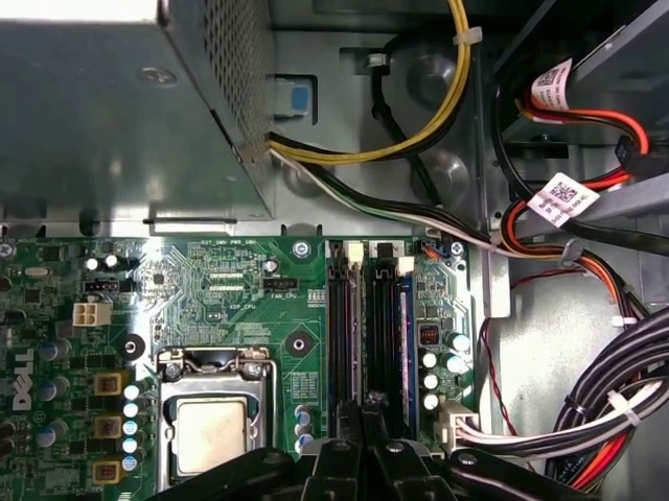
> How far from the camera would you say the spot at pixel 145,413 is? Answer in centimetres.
The spot at pixel 145,413 sits about 18.0 cm away.
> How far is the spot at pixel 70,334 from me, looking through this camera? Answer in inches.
Close to 7.2 in.
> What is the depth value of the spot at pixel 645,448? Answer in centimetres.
It's 21.2 cm away.
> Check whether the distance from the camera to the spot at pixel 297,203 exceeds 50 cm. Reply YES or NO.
NO.
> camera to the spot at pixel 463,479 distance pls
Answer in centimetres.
9.2 cm from the camera.
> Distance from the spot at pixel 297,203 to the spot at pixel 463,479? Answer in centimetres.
It comes to 14.3 cm.
